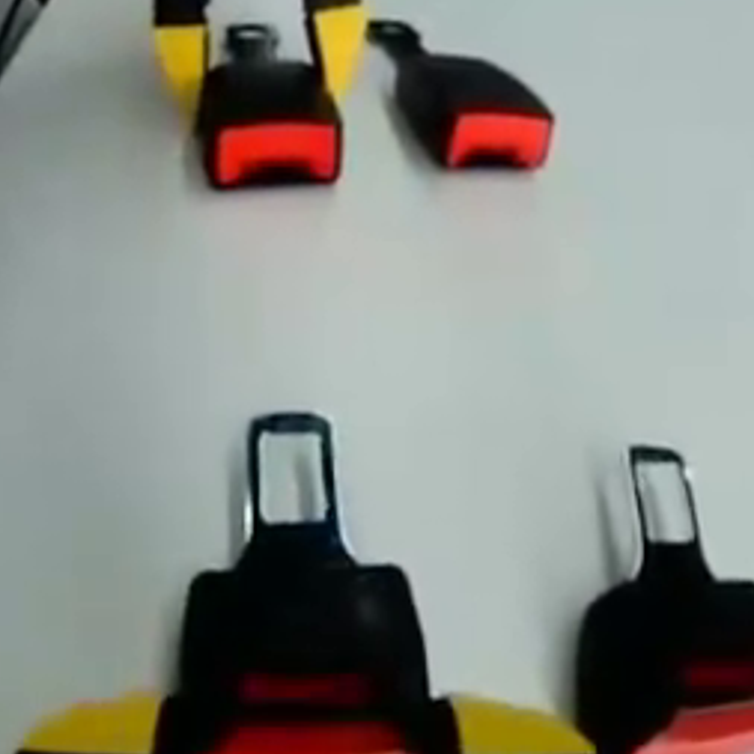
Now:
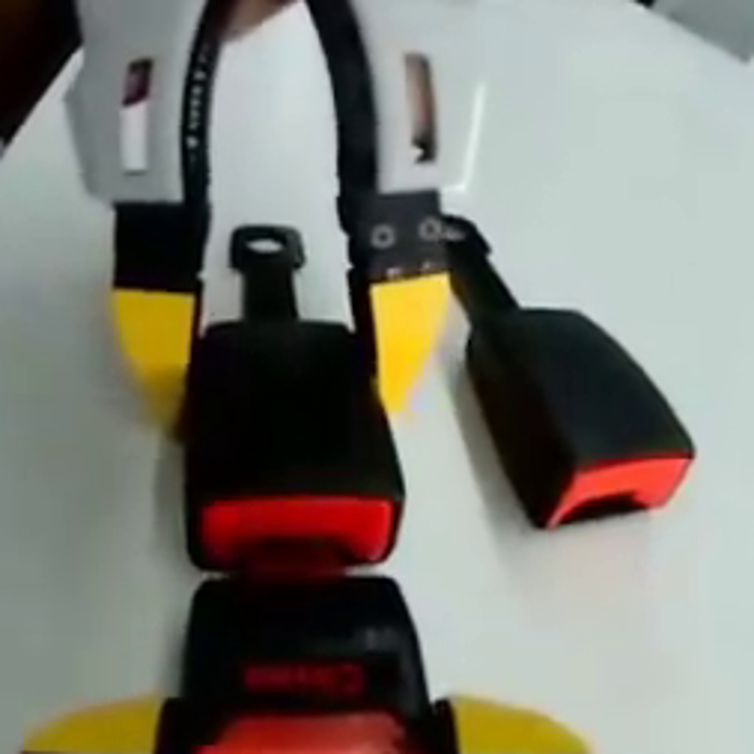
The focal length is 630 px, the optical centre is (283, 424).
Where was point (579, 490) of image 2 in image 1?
[465, 132]
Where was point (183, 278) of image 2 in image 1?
[196, 16]
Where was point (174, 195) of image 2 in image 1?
out of view
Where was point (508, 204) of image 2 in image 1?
[443, 19]
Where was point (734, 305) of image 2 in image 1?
[637, 86]
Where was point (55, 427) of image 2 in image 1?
[106, 138]
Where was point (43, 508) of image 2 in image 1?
[99, 175]
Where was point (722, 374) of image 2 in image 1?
[615, 119]
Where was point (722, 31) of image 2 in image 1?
out of view
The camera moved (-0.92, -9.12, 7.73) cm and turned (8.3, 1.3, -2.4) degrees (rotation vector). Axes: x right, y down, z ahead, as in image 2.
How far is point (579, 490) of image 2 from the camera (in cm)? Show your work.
Match in image 1: (465, 132)
Lens distortion: too large to triangulate
Estimated depth ≈ 14.9 cm
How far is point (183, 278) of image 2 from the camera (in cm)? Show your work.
Match in image 1: (196, 16)
Lens distortion: too large to triangulate
Estimated depth ≈ 14.8 cm
